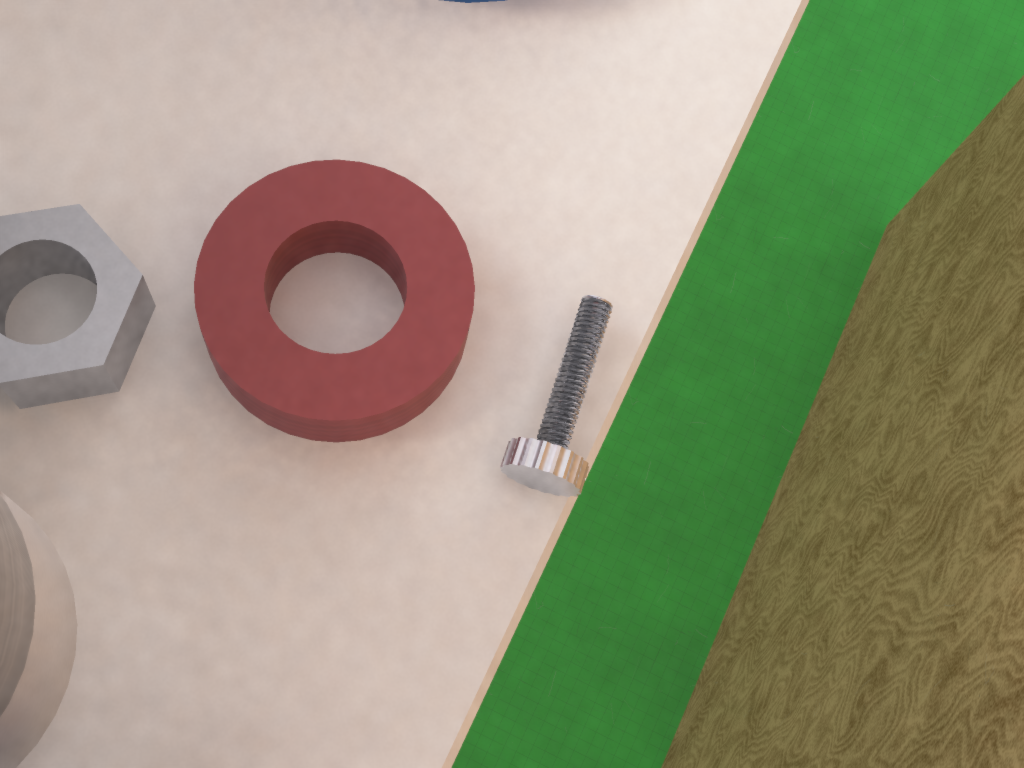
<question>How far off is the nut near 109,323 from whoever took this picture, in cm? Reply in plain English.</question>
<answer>Roughly 29.6 centimetres.</answer>
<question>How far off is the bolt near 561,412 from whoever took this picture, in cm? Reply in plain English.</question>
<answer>Roughly 30.9 centimetres.</answer>
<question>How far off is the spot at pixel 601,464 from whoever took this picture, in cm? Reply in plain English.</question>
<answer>Roughly 98.5 centimetres.</answer>
